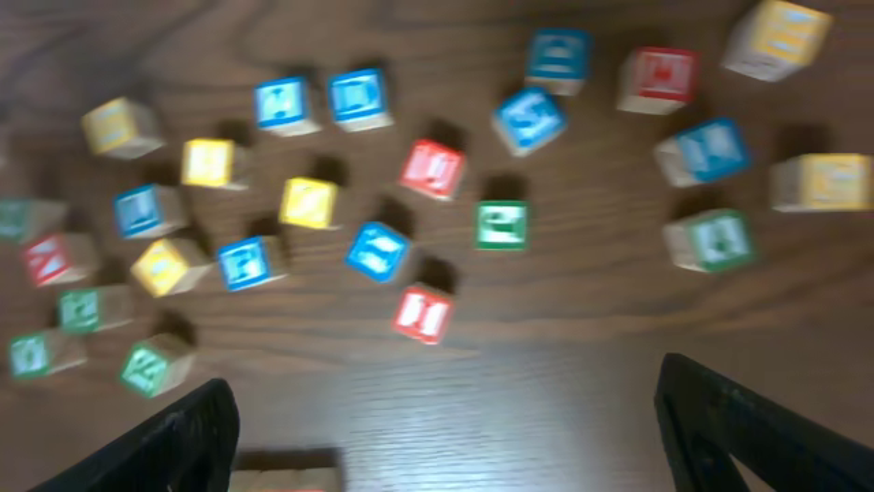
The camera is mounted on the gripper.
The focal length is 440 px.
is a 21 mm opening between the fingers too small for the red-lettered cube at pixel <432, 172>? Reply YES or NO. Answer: YES.
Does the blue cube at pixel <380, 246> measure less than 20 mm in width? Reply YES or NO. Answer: NO.
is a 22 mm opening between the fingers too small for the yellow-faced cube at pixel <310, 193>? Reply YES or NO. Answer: YES.
